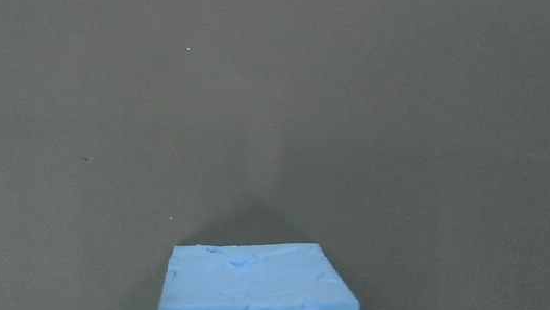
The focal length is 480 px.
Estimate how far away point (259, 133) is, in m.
0.204
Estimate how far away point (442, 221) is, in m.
0.205
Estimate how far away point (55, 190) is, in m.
0.203
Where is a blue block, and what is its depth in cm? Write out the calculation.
Location: (271, 304)
Edges: (159, 304), (358, 304)
Size in pixels = 358 − 159 = 199 px
Physical size ≈ 5.9 cm
Distance from the camera = focal length × physical size / size in pixels = 480 × 5.9 / 199 = 14.2 cm
